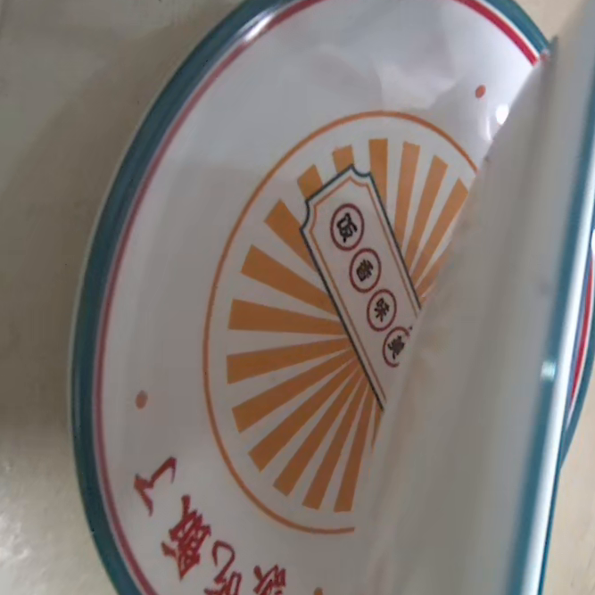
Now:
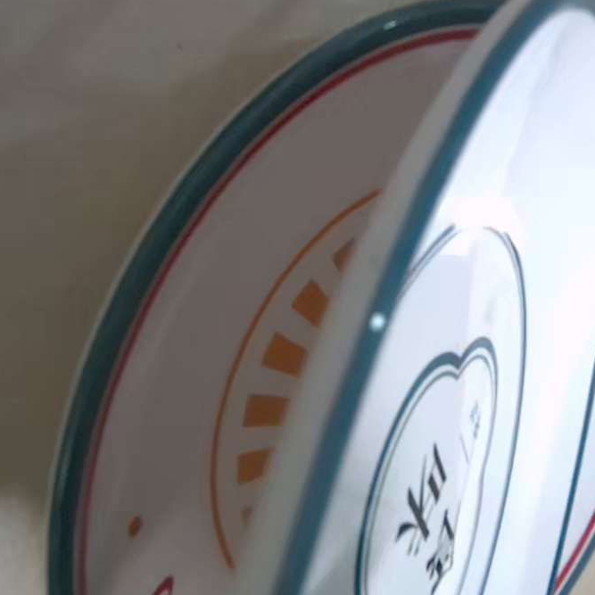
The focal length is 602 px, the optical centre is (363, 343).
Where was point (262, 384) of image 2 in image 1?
[243, 291]
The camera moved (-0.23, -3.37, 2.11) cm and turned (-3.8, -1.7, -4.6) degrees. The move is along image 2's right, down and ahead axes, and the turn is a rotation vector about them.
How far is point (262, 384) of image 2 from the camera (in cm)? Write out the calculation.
Same point in image 1: (243, 291)
Lens distortion: small
With the camera's turn undone = (243, 291) rotated by (3.8, 1.7, 4.6) degrees = (267, 242)
Shift in y = 242 − 384 = -142 px
Pixels from centre = 242 − 343 = -101 px
Depth = (focal length × move down − pixels from centre × move ahead) ÷ shift = (602 × (-3.37) − (-101) × 2.11) ÷ (-142) = (-2028.74 − (-213.11)) ÷ (-142) = -1815.63 ÷ (-142) = 12.8 cm
